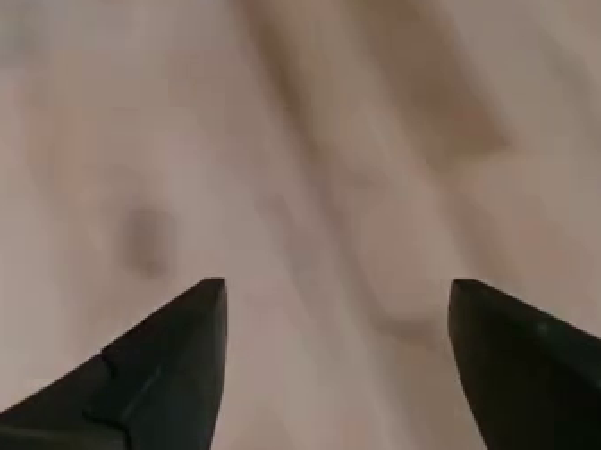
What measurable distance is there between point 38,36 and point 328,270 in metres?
0.18

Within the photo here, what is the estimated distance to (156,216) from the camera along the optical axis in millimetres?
227

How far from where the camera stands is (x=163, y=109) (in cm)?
24.8

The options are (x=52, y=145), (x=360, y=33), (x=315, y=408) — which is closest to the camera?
(x=315, y=408)

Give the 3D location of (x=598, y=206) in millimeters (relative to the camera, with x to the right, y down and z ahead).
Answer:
(115, -7, 225)

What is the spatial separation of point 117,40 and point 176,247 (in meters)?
0.11

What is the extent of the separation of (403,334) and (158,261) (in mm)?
94

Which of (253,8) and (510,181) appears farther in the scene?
(253,8)

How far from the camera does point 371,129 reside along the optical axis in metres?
0.24

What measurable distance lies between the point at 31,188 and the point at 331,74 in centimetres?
13.6

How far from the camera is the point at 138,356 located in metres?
0.07

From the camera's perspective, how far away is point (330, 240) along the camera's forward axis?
221mm

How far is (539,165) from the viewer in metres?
0.23

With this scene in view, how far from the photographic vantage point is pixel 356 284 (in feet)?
0.70

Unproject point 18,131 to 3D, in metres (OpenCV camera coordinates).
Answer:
(-0.122, -0.041, 0.246)

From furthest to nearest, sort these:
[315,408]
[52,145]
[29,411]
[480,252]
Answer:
[52,145], [480,252], [315,408], [29,411]

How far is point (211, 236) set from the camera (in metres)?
0.22

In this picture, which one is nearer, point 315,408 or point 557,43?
point 315,408

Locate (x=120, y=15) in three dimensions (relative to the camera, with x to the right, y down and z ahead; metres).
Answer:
(-0.087, -0.101, 0.273)

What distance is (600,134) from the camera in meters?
0.24

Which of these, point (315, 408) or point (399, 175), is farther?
point (399, 175)

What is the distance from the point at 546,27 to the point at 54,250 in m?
0.23

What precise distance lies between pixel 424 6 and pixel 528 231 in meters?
0.12
